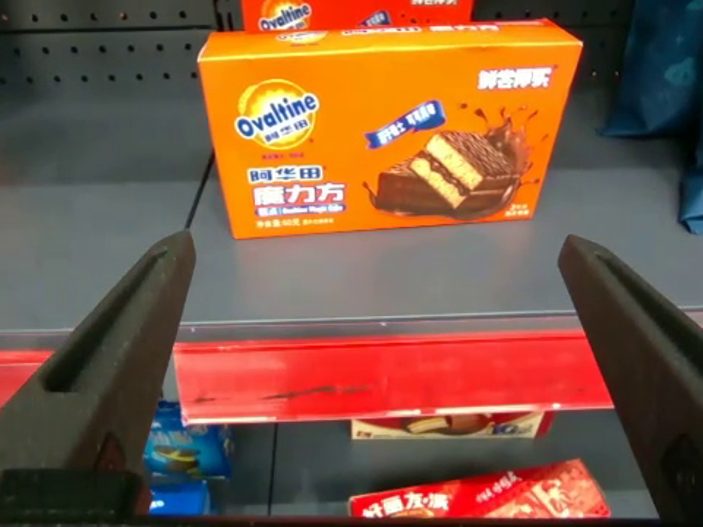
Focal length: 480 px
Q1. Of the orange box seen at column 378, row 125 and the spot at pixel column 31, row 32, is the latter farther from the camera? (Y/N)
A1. Y

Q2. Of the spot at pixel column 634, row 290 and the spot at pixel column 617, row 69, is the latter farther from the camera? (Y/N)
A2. Y

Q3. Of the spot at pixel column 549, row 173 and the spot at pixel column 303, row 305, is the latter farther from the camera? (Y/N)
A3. N

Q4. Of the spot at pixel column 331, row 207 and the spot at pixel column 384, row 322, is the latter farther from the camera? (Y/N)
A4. N

